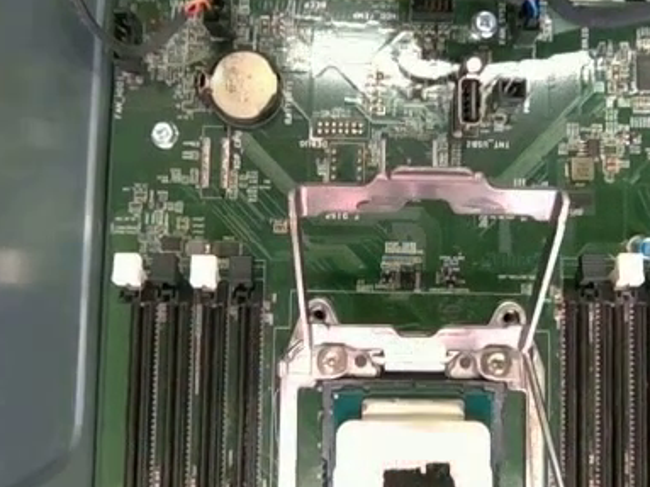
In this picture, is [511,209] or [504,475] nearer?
[511,209]

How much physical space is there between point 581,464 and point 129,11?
182mm

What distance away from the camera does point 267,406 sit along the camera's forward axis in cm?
19.6

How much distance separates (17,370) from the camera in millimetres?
162

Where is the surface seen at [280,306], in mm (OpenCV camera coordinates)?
(-12, 18, 198)

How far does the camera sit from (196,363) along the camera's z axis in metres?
0.196

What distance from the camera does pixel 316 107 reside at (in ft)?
0.657

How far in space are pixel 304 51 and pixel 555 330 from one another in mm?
111

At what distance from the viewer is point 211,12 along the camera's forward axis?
18.8 centimetres

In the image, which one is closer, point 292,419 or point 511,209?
point 511,209

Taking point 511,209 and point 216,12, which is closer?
point 511,209

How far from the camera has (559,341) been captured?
19.1 centimetres

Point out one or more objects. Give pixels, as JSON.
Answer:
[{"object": "cpu cover", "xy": [428, 204]}]

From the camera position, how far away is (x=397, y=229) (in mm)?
197

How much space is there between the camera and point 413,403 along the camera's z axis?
18.7 centimetres

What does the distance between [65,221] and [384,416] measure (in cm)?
10.1

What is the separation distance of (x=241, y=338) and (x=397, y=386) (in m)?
0.046

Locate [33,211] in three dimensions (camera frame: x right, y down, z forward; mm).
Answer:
(-69, -8, 167)
